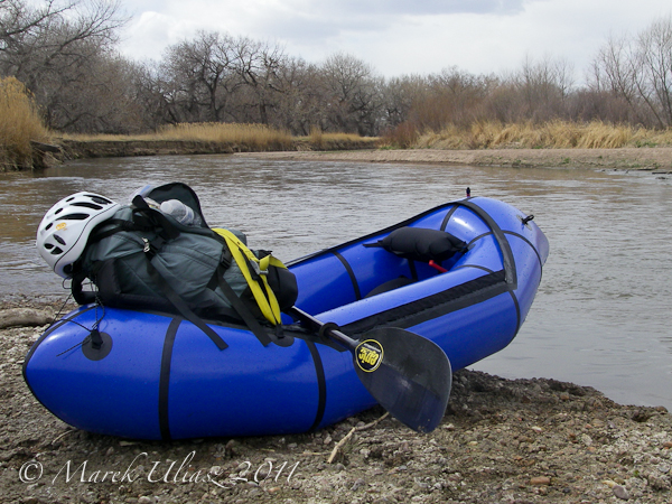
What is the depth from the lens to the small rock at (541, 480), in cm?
183.8
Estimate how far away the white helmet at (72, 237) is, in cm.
216.4
